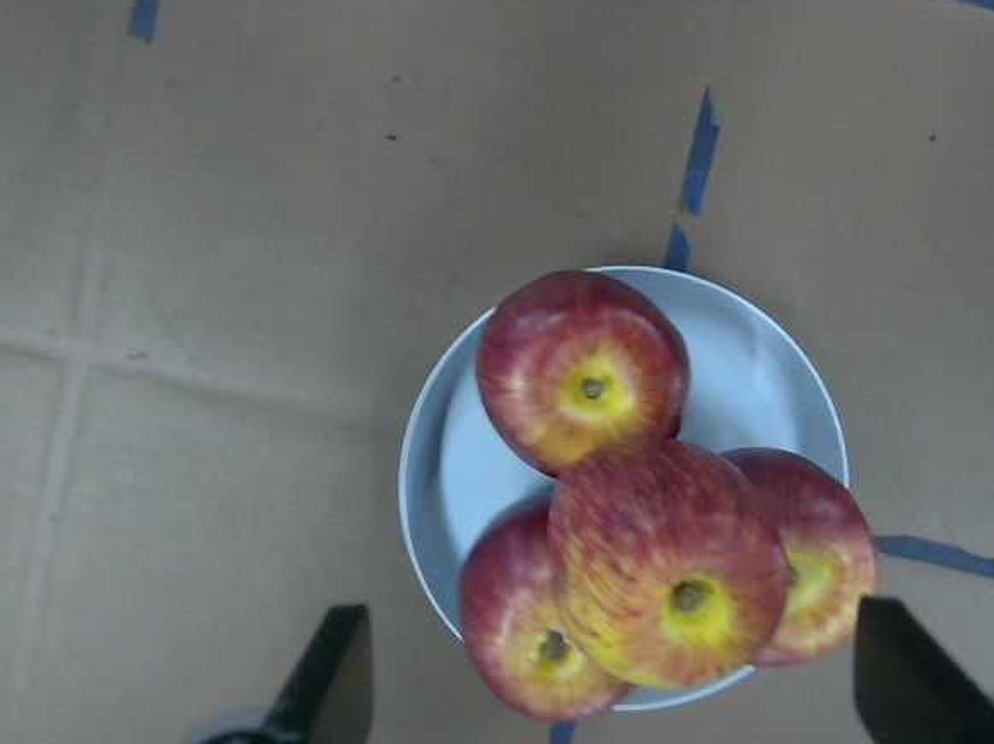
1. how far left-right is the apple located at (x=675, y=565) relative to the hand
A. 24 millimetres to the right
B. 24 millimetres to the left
A.
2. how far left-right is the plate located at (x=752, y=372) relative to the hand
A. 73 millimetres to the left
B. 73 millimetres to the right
B.
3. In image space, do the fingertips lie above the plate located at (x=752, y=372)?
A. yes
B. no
B.
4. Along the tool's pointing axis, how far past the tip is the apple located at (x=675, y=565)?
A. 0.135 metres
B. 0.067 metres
B.
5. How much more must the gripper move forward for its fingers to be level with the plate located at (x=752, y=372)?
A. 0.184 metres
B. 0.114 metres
A.
